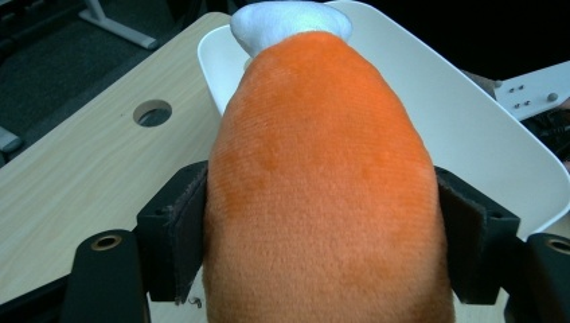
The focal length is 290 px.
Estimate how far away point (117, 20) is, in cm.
149.6
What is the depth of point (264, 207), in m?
0.069
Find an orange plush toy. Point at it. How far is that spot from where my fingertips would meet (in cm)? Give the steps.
Where the fingertips would meet: at (311, 178), depth: about 11.2 cm
Orange plush toy: at (326, 241), depth: about 6.4 cm
Forward = object depth - fingertip depth = 6.4 - 11.2 = -4.8 cm
Right of the fingertips: about -0.1 cm
Down from the fingertips: about 1.1 cm
Straight-line distance = sqrt(forward^2 + right^2 + down^2) = sqrt((-4.8)^2 + (-0.1)^2 + 1.1^2) = 4.9 cm
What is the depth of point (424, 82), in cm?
27.9
